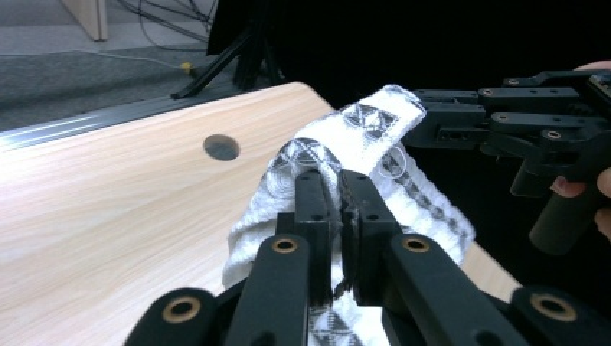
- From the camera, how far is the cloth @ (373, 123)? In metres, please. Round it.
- 0.14m
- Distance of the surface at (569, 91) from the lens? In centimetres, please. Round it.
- 17cm
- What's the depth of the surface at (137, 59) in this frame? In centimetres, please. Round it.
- 141cm
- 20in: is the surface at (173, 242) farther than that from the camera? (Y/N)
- N
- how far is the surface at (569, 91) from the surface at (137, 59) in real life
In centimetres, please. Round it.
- 161cm
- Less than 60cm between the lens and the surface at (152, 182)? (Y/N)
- Y
